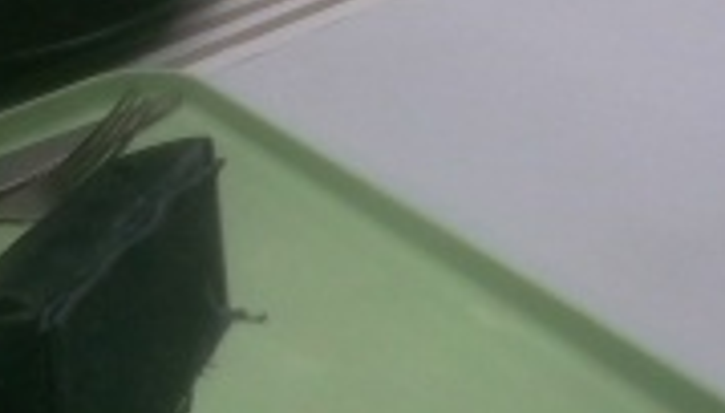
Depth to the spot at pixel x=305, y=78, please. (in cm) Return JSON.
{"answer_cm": 38.4}
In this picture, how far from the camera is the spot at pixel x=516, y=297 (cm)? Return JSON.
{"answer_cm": 26.4}
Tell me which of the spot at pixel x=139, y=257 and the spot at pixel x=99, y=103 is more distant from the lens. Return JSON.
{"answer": "spot at pixel x=99, y=103"}
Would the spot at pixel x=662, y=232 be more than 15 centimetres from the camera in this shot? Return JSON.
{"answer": true}
